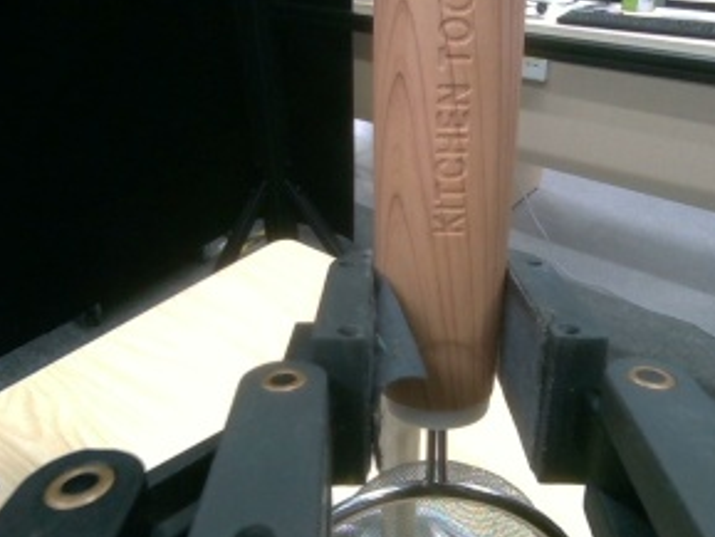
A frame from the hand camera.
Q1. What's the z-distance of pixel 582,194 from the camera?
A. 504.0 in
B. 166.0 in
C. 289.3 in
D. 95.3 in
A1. D. 95.3 in

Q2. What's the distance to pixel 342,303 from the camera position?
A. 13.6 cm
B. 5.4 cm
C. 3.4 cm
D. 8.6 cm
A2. D. 8.6 cm

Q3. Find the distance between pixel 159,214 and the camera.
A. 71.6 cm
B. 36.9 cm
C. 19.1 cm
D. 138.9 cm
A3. D. 138.9 cm

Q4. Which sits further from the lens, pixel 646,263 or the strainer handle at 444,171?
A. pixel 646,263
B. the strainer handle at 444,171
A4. A. pixel 646,263

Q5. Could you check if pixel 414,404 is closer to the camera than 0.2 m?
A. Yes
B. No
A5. A. Yes

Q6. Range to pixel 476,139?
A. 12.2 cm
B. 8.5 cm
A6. B. 8.5 cm

